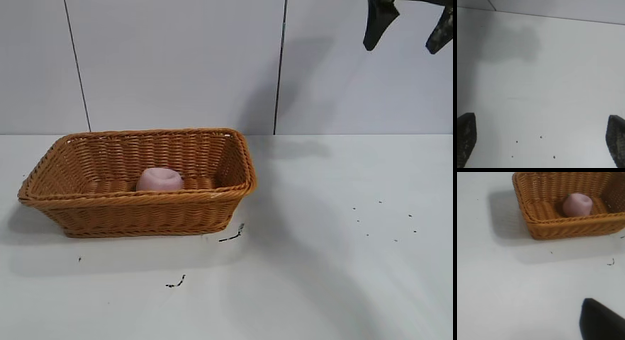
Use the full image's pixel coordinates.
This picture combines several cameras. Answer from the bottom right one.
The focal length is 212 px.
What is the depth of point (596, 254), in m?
0.421
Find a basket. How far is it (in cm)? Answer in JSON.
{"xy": [561, 225], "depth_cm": 37.1}
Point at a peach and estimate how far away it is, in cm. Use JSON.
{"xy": [576, 205], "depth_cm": 44.1}
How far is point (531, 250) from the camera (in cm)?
42.3
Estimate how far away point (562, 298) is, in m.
0.362
